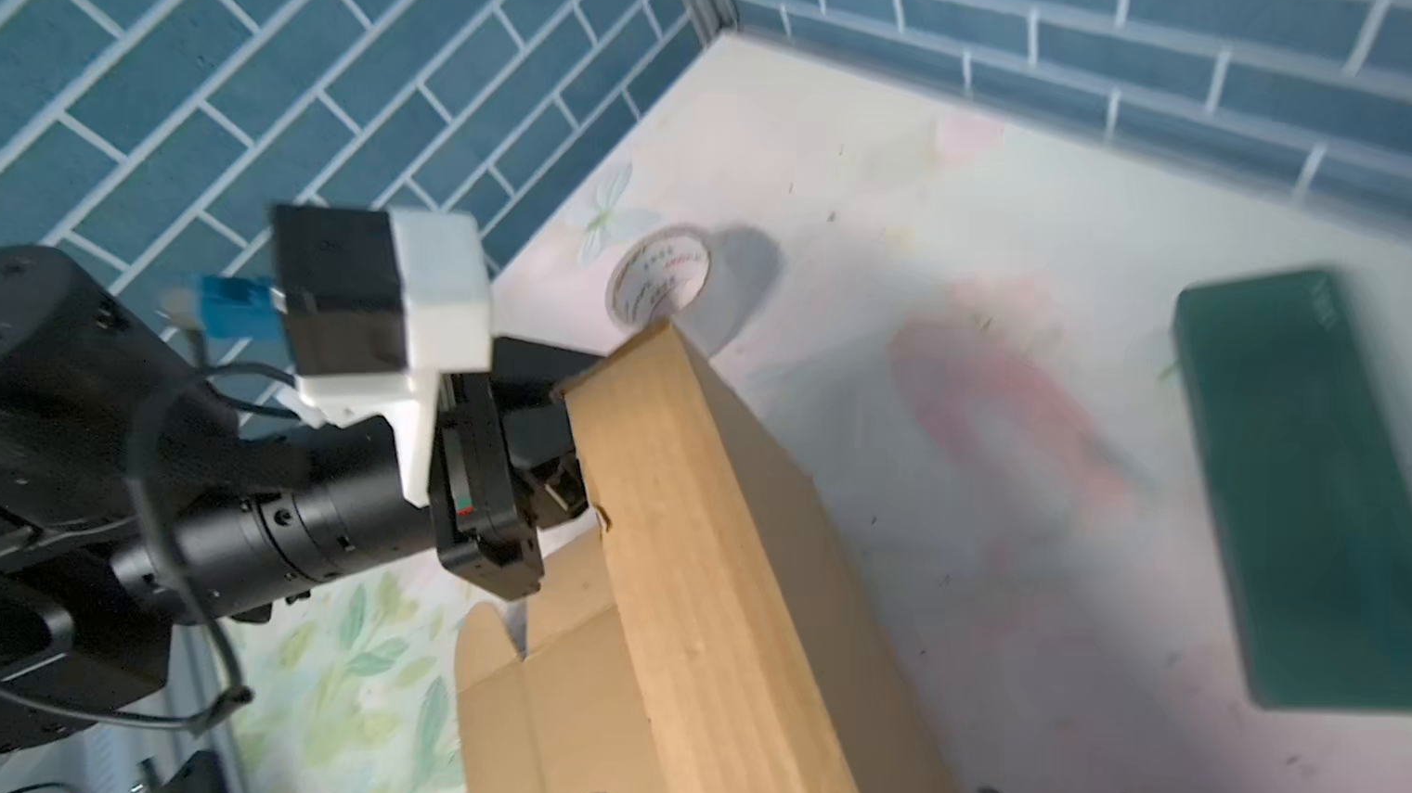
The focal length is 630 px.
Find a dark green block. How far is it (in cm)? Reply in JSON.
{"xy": [1339, 600], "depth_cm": 25.9}
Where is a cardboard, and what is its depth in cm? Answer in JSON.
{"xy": [707, 693], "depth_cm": 17.5}
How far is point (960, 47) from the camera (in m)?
0.497
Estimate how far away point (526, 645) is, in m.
0.419
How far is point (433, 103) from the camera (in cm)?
55.6
